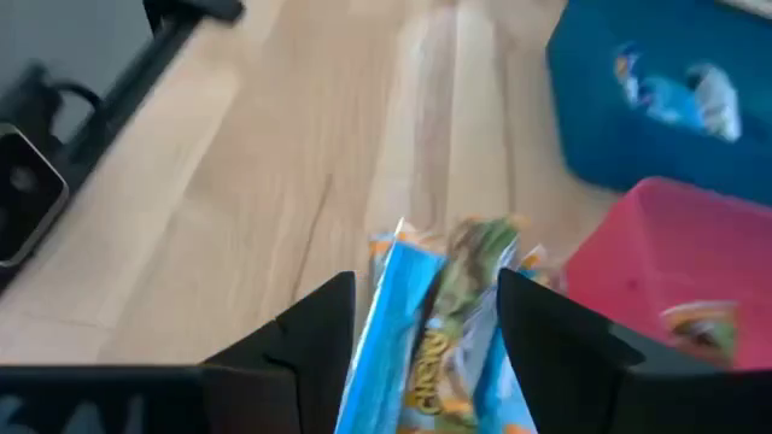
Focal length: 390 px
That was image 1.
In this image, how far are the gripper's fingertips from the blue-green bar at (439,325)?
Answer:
7 centimetres
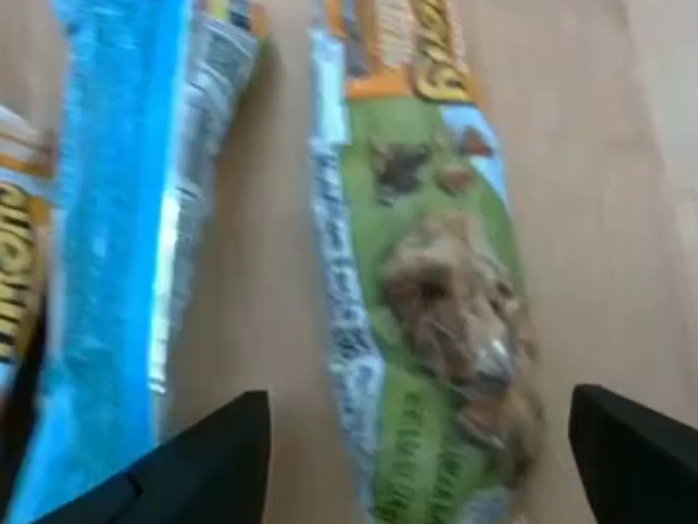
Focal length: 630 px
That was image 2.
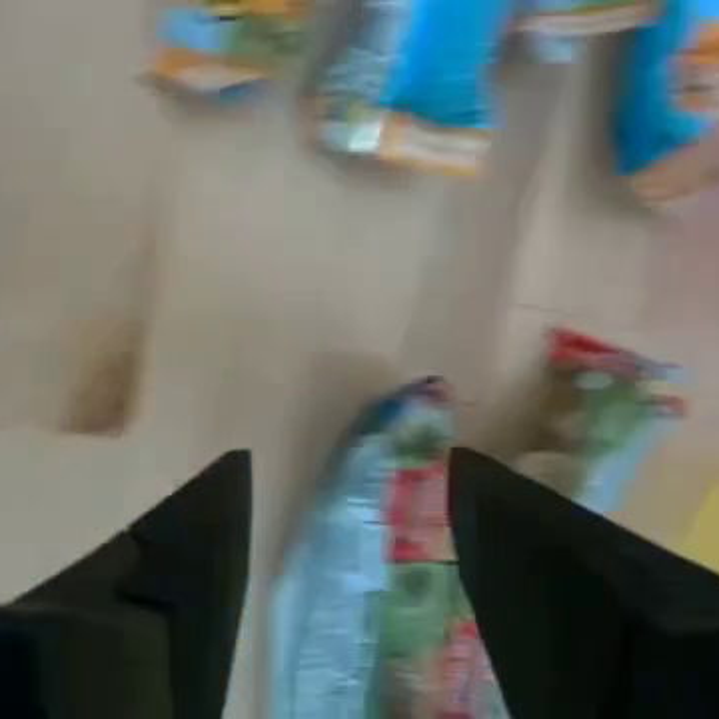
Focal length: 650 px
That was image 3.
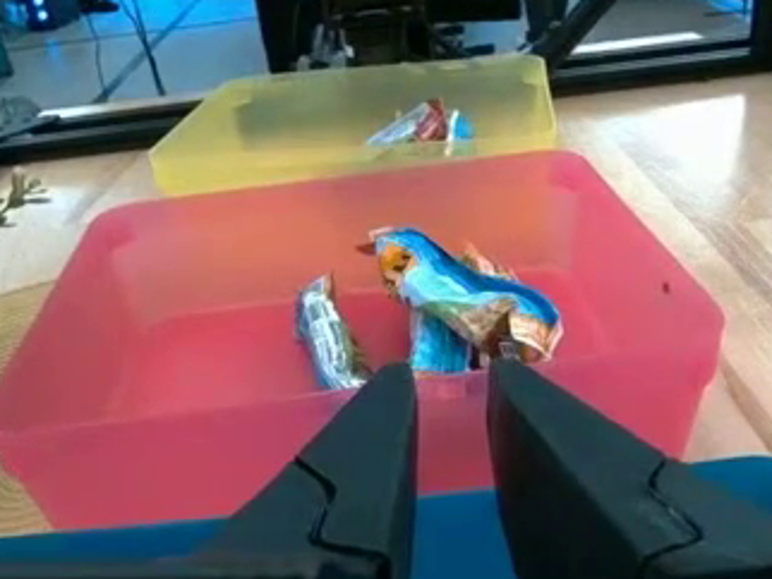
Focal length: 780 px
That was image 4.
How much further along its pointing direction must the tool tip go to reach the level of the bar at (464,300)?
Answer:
19 centimetres
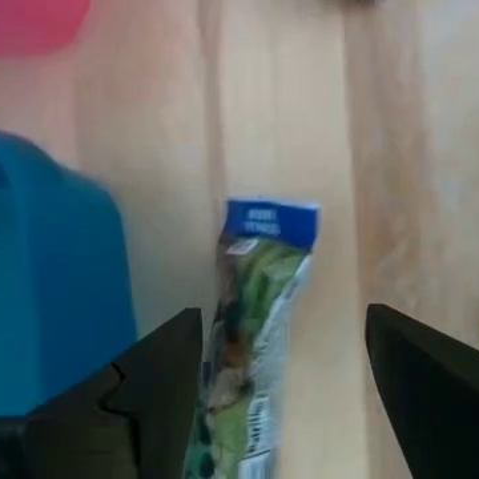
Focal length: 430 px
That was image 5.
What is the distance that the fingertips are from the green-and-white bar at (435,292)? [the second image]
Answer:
3 centimetres
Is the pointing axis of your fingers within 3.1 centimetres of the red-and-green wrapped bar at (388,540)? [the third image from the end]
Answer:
No
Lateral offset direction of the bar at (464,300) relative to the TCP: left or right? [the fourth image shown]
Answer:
Right
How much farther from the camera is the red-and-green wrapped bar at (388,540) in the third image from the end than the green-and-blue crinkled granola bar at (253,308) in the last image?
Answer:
3 centimetres
